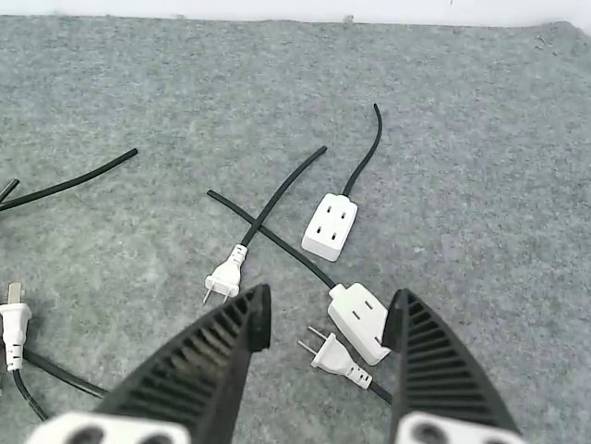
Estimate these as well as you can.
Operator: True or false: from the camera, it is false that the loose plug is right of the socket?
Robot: True
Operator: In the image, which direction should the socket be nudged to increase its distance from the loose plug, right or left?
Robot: Right
